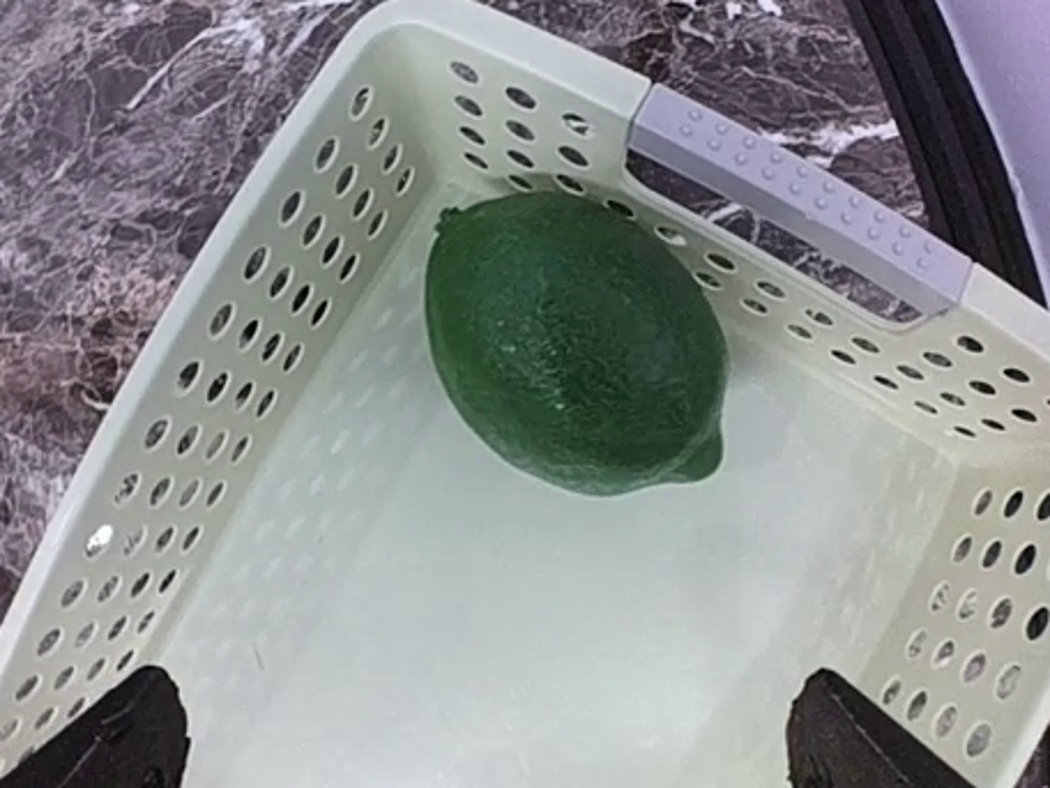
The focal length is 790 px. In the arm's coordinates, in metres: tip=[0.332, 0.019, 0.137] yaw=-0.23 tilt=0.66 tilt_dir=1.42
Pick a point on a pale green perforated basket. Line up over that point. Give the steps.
Pale green perforated basket: pixel (447, 664)
Going straight down, the gripper lands at: (516, 596)
Gap right in the picture ≈ -0.020 m
Gap up in the picture ≈ -0.021 m
Picture right, in the arm's axes = (cos(yaw), sin(yaw)) = (cos(-0.23), sin(-0.23)) = (0.974, -0.228)
Picture up, in the arm's axes = (-sin(yaw), cos(yaw)) = (0.228, 0.974)
Move = gap right * picture right + gap up * picture up = -0.020 * (0.974, -0.228) + (-0.021) * (0.228, 0.974) = (-0.024, -0.016) m
New position = tip + move = (0.332, 0.019) + (-0.024, -0.016) = (0.308, 0.003) m
Length of the move = sqrt((-0.024)^2 + (-0.016)^2) = 0.029 m
Already lined up (within 0.02 m)? 0.029 >= 0.02, so no
